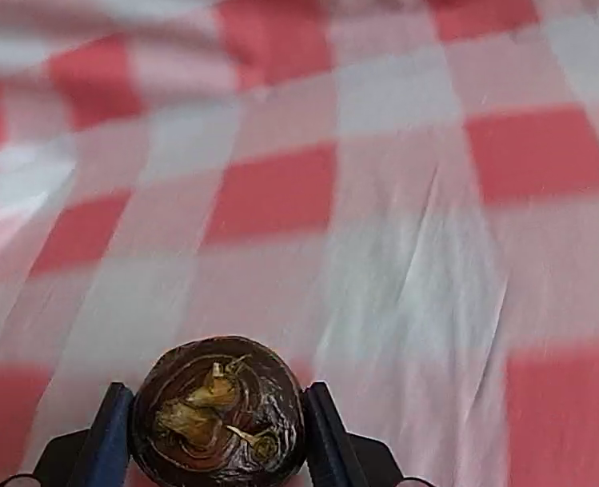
### Tell me how far into the scene the dark round fruit at column 219, row 426 sits, measured from the camera. Give it in cm. Number only.
9.8

### Tell me how far into the scene point column 166, row 203 sits, measured from the camera. Give it in cm. Number only.
23.4

### Tell me how far into the scene point column 0, row 351 sits, measured from the camera. Give it in cm. Number only.
20.6

### Tell me how far into the scene point column 377, row 150 sits, measured from the camera. Give it in cm. Number only.
20.6

